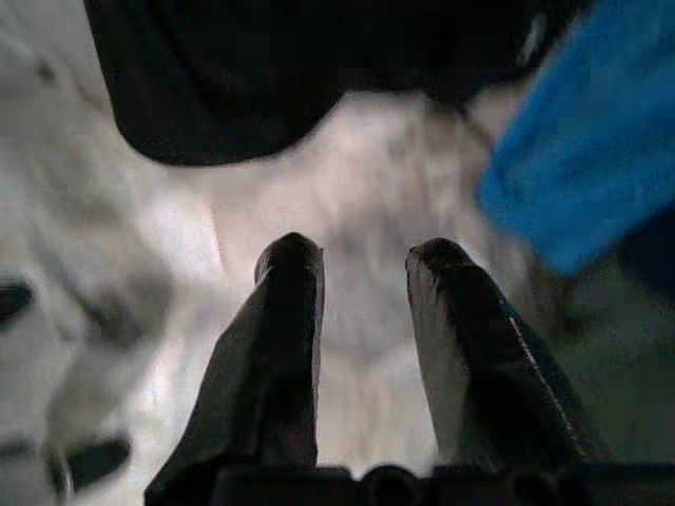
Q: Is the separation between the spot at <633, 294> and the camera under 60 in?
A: Yes
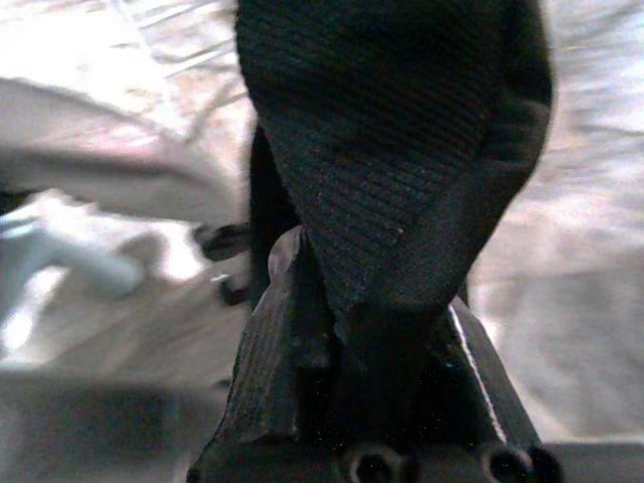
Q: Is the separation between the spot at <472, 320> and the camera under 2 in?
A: No
